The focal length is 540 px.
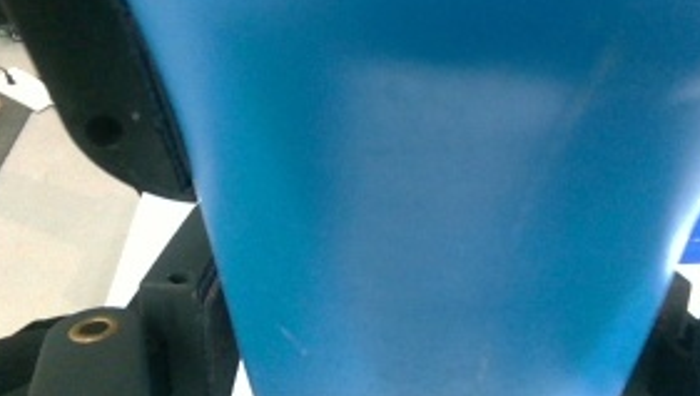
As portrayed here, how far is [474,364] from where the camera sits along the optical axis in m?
0.061

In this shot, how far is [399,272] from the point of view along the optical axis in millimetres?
52

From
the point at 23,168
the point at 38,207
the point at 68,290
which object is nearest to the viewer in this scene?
the point at 68,290

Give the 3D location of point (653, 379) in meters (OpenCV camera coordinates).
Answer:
(0.041, 0.025, 0.074)

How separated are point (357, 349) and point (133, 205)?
4.405 ft

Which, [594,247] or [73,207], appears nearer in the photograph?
[594,247]

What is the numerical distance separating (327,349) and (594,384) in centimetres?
3.4

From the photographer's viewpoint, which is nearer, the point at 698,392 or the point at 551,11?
the point at 551,11

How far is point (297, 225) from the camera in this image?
0.050 metres

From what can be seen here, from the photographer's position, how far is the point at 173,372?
72 mm

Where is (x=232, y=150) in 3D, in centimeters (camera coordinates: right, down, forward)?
(-1.0, -0.4, 4.7)

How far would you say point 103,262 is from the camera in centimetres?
117.7

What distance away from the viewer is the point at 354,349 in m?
0.060

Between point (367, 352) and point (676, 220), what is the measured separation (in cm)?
3.3

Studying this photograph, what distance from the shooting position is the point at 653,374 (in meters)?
0.074

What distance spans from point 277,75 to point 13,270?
134.4cm

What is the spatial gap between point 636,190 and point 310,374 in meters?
0.041

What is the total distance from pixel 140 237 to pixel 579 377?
34.2 cm

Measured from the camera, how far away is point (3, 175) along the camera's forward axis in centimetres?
135.6

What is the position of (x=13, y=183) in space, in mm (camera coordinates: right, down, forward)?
(-850, -38, 1338)

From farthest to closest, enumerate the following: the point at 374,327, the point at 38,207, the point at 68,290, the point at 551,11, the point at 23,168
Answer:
the point at 23,168 > the point at 38,207 > the point at 68,290 > the point at 374,327 > the point at 551,11

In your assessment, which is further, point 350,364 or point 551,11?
point 350,364

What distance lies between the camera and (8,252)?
46.76 inches
